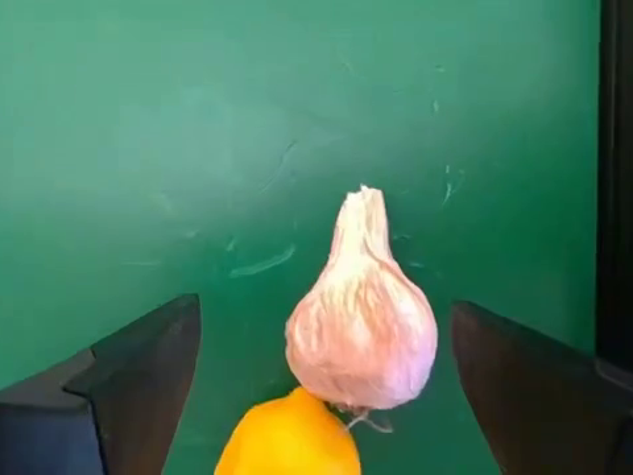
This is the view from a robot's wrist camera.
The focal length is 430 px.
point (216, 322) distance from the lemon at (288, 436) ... 2 inches
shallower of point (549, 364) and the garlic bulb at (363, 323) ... point (549, 364)
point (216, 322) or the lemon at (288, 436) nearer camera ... the lemon at (288, 436)
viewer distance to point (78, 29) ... 6 inches
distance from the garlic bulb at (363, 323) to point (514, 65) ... 4 inches
